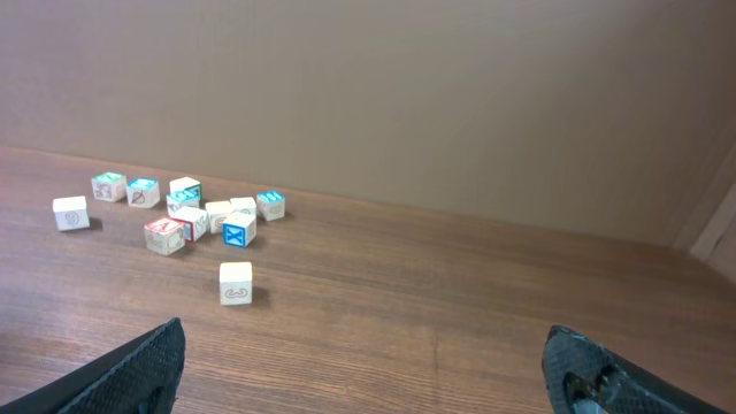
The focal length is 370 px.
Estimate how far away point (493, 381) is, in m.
0.327
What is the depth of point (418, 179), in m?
0.626
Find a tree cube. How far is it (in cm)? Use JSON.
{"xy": [165, 230], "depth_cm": 42.0}
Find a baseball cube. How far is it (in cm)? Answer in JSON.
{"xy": [144, 194], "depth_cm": 50.5}
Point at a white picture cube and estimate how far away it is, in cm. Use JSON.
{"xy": [70, 207], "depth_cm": 43.5}
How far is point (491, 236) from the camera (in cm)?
58.8
